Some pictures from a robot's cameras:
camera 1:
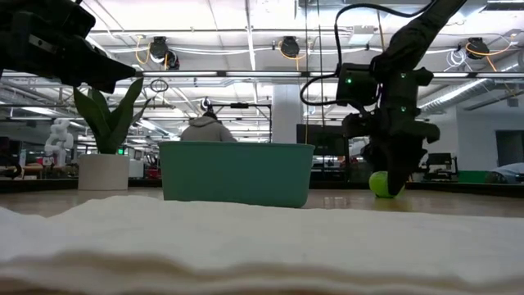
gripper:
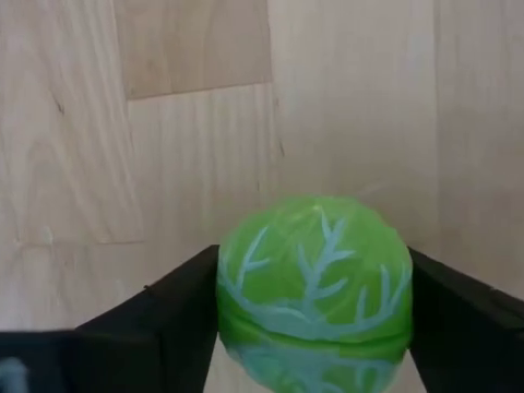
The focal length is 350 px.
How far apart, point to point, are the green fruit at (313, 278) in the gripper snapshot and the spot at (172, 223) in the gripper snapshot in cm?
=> roughly 6.2 cm
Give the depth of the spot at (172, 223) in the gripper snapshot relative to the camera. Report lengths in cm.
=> I'd say 11.9 cm.
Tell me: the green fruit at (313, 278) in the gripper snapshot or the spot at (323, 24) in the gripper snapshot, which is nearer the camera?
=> That would be the green fruit at (313, 278) in the gripper snapshot.
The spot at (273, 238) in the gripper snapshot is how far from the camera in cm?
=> It's about 7.8 cm away.
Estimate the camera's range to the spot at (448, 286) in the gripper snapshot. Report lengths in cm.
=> I'd say 7.3 cm.
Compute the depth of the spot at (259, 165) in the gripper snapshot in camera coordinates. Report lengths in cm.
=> The camera is 11.2 cm from the spot at (259, 165) in the gripper snapshot.
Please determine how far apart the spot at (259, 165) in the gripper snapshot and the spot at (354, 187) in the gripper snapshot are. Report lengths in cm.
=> ~3.0 cm
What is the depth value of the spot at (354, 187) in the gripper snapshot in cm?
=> About 10.9 cm from the camera.
